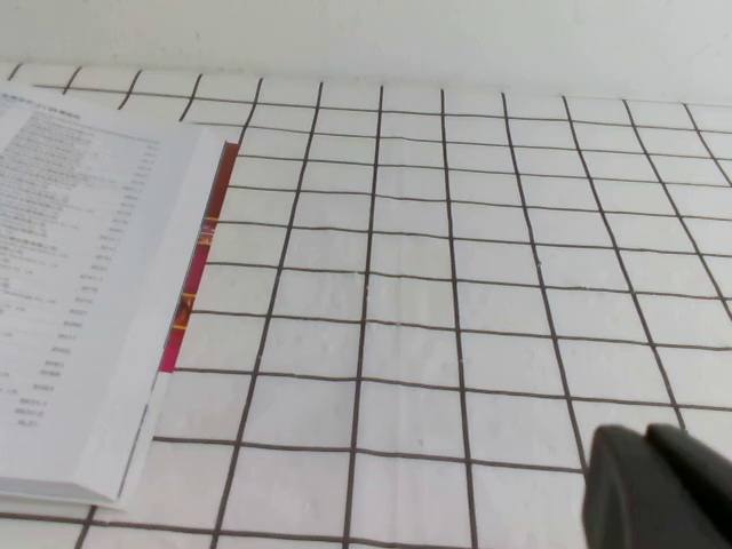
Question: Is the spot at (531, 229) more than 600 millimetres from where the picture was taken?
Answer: No

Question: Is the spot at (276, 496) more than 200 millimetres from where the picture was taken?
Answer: Yes

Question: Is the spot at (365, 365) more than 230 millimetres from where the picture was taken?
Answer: Yes

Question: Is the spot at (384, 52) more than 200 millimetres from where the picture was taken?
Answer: Yes

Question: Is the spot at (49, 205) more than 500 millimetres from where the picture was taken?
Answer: No

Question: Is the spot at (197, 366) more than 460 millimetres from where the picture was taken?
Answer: No

